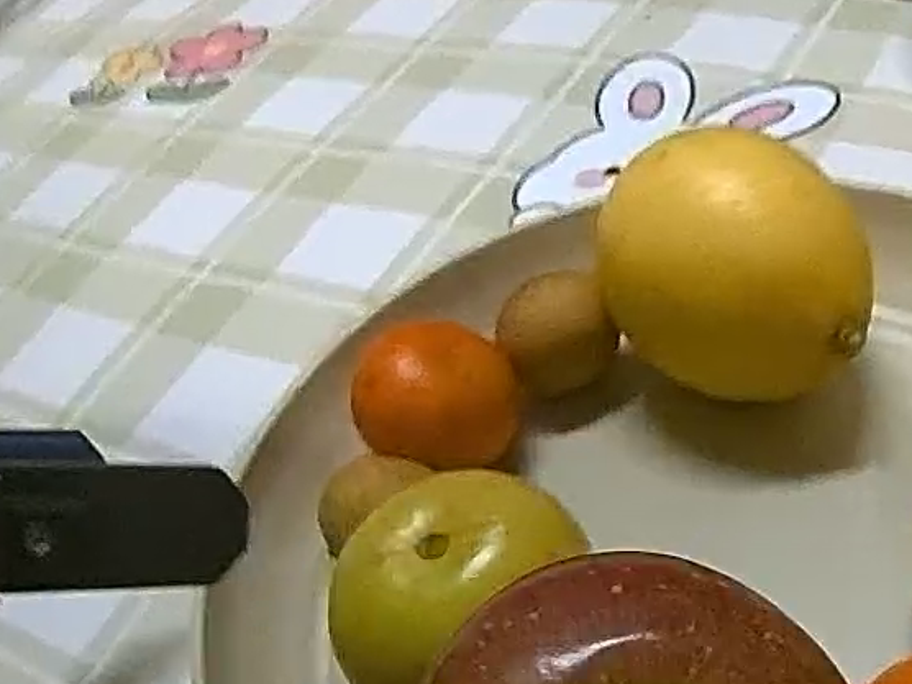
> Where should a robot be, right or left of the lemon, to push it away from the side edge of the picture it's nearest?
right
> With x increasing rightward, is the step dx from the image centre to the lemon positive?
yes
